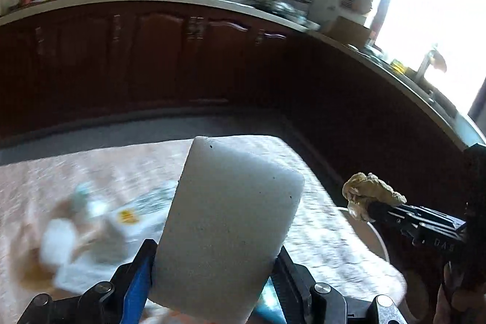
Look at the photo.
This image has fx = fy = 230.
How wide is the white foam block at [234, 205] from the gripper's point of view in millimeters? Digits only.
53

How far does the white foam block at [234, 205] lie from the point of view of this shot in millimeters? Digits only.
97

